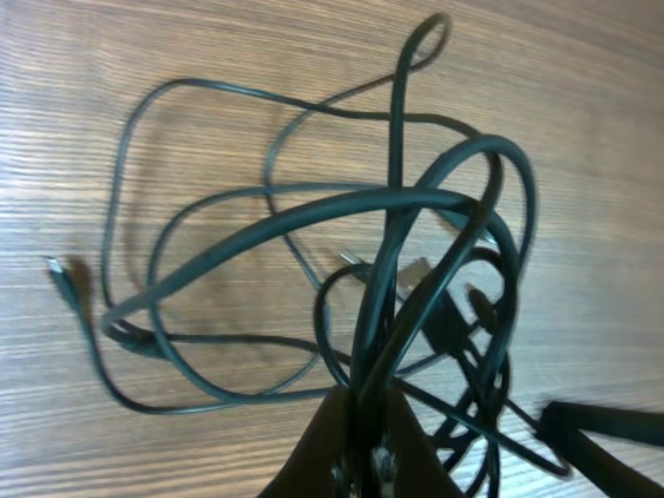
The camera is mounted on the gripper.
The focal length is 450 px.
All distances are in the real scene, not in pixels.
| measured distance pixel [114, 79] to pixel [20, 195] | 0.07 meters |
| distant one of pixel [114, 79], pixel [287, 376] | pixel [287, 376] |
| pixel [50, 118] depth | 0.22 meters |
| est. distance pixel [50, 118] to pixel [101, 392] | 0.14 meters |
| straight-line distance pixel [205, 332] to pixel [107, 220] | 0.08 meters |
